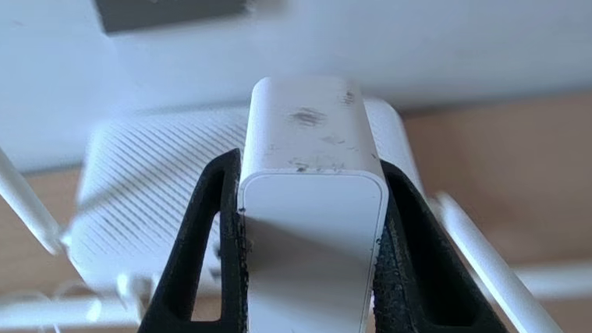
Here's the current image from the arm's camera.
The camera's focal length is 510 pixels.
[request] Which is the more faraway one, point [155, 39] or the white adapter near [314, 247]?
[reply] point [155, 39]
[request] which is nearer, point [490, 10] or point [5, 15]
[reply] point [5, 15]
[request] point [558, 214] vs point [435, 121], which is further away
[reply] point [435, 121]
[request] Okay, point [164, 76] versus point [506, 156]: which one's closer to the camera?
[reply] point [164, 76]
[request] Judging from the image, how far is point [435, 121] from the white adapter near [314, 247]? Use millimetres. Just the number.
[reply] 314
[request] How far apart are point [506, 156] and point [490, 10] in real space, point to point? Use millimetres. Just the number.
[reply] 101
